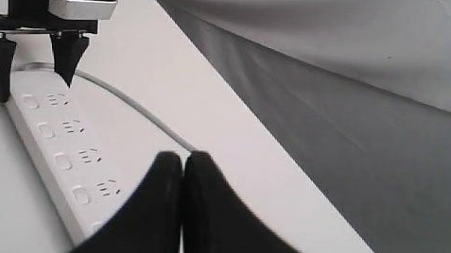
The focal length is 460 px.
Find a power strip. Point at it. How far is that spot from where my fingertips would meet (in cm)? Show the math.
Where the fingertips would meet: pixel (183, 210), depth: about 12.0 cm
Power strip: pixel (69, 157), depth: about 47.4 cm
Ahead = object depth - fingertip depth = 47.4 - 12.0 = 35.4 cm
Right of the fingertips: about -11.1 cm
Down from the fingertips: about 4.5 cm
Distance = sqrt(ahead^2 + right^2 + down^2) = sqrt(35.4^2 + (-11.1)^2 + 4.5^2) = 37.4 cm
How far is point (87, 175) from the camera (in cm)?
46.7
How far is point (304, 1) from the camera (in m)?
1.146
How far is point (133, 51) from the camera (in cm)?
73.6
